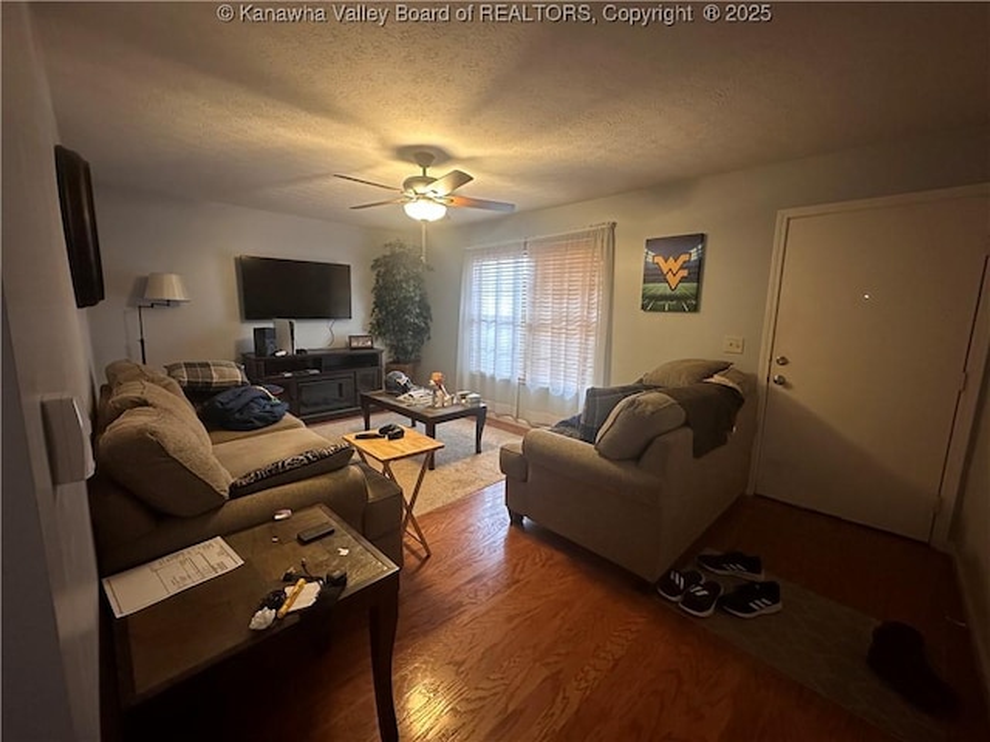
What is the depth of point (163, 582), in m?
1.167
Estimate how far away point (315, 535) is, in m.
1.356
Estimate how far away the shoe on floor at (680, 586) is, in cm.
195.2
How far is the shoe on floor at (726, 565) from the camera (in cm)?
210.0
